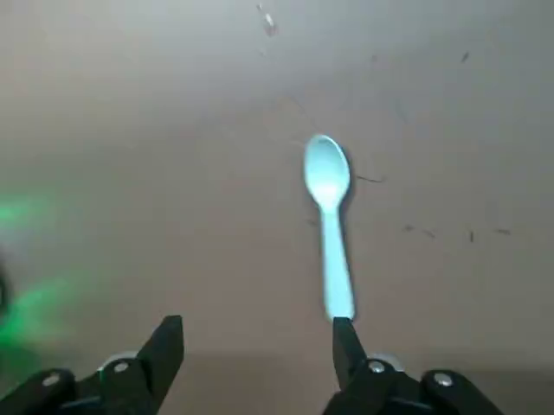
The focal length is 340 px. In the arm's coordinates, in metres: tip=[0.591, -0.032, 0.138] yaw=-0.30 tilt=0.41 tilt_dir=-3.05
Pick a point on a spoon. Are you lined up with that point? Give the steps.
Spoon: pixel (330, 225)
Where the gripper would land: (328, 235)
Error right in the picture ≈ 0.000 m
Error up in the picture ≈ 0.009 m
Picture right, in the arm's axes = (cos(yaw), sin(yaw)) = (cos(-0.30), sin(-0.30)) = (0.955, -0.296)
Picture up, in the arm's axes = (-sin(yaw), cos(yaw)) = (0.296, 0.955)
Move = error right * picture right + error up * picture up = 0.000 * (0.955, -0.296) + 0.009 * (0.296, 0.955) = (0.003, 0.009) m
Goal = tip + move = (0.591, -0.032) + (0.003, 0.009) = (0.594, -0.023) m
Length of the move = sqrt(0.003^2 + 0.009^2) = 0.009 m
Lined up (within 0.02 m)? 0.009 < 0.02, so yes
